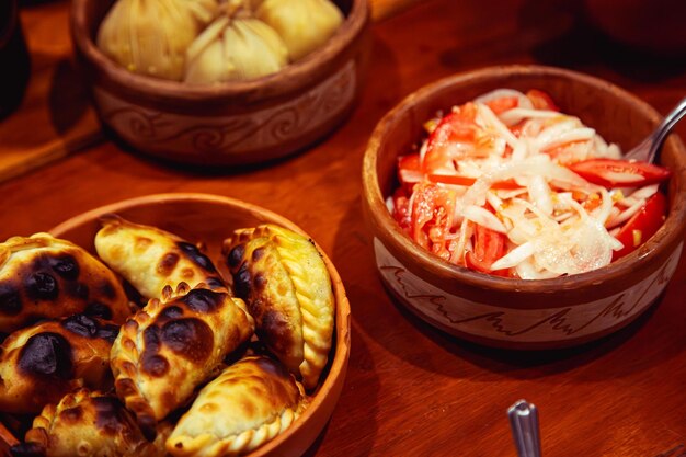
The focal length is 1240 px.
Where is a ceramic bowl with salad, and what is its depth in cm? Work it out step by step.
Position in the image: (523, 206)
Endpoints: (363, 180), (683, 232)
Size in pixels = sqrt((683 - 363)^2 + (232 - 180)^2) = 324 px
Real size ≈ 17.4 cm
Depth = focal length * real size / size in pixels = 1240 * 17.4 / 324 = 66.6 cm
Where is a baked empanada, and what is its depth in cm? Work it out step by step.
Position in the image: (285, 295)
Endpoints: (256, 227), (318, 380)
Size in pixels = sqrt((318 - 256)^2 + (380 - 227)^2) = 165 px
Real size ≈ 8.1 cm
Depth = focal length * real size / size in pixels = 1240 * 8.1 / 165 = 60.9 cm
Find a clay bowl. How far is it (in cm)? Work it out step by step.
Position in the image: (521, 296)
Endpoints: (363, 197), (678, 252)
Size in pixels = sqrt((678 - 363)^2 + (252 - 197)^2) = 320 px
Real size ≈ 16.3 cm
Depth = focal length * real size / size in pixels = 1240 * 16.3 / 320 = 63.2 cm
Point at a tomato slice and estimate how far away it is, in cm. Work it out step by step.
Position in the image: (619, 172)
Endpoints: (570, 169), (670, 175)
Size in pixels = sqrt((670 - 570)^2 + (175 - 169)^2) = 100 px
Real size ≈ 5.4 cm
Depth = focal length * real size / size in pixels = 1240 * 5.4 / 100 = 67.0 cm
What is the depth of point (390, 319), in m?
0.680
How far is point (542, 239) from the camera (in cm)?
64.3
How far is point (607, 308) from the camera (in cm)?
61.6
